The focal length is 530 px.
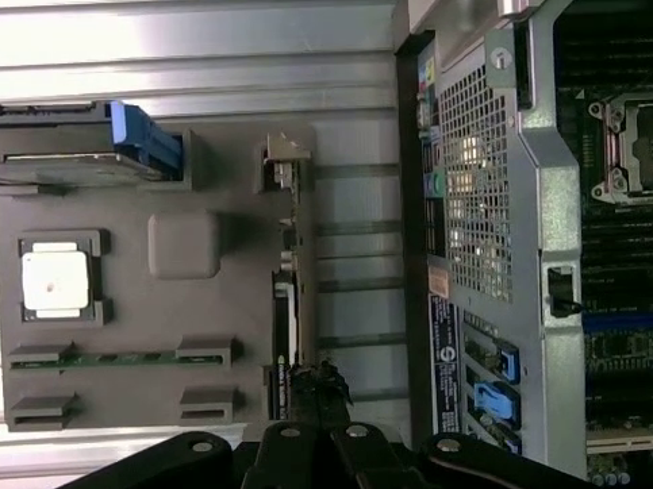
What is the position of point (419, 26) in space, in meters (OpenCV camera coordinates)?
(0.054, -0.126, 0.308)

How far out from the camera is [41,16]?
1.147ft

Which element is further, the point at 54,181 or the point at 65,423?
the point at 65,423

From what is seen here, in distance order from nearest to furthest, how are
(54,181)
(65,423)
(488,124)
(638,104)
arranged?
(488,124)
(54,181)
(65,423)
(638,104)

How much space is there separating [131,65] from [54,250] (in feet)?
0.452

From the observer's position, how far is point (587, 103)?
370 millimetres

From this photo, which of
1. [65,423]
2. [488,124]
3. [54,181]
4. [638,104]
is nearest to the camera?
[488,124]

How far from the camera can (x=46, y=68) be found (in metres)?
0.352

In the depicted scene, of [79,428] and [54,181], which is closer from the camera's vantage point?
[54,181]

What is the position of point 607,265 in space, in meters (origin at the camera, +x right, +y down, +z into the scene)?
(0.190, 0.014, 0.372)

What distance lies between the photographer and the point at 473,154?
277 millimetres

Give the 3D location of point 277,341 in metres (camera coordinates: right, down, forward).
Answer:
(-0.028, 0.054, 0.297)

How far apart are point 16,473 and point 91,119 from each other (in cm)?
29.7

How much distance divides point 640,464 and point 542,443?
218 mm

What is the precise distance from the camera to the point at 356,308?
15.15 inches

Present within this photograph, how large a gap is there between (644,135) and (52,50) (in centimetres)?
41.2

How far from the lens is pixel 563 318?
21.8cm

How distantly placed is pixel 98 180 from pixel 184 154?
5.4 cm

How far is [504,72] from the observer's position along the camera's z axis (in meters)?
0.225

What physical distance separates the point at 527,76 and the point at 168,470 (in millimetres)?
209

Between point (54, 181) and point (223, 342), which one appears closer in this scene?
point (54, 181)

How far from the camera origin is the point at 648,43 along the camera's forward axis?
371 mm

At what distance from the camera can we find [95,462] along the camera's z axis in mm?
372
